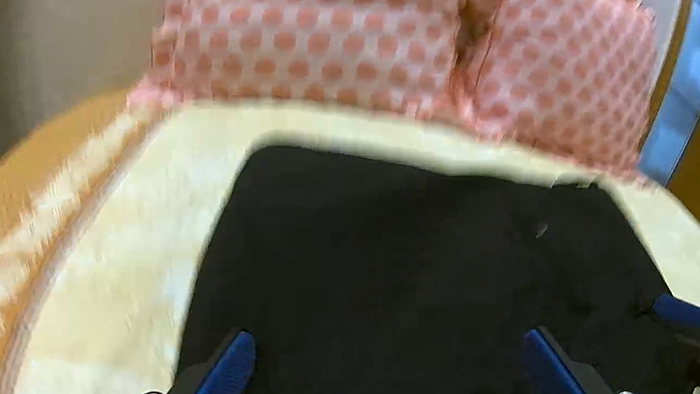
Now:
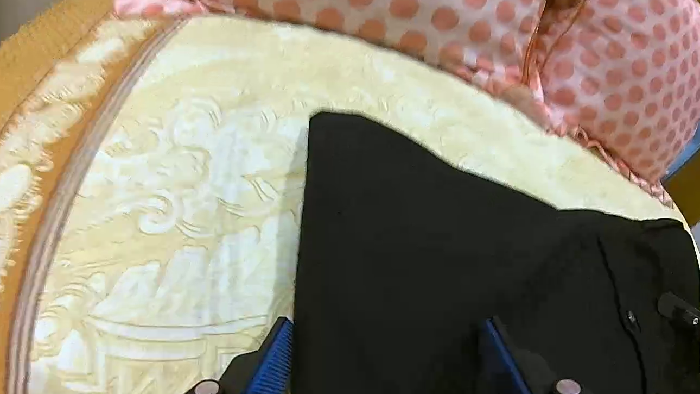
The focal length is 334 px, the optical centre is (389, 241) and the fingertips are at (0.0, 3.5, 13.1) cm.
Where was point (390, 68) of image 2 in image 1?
[329, 117]
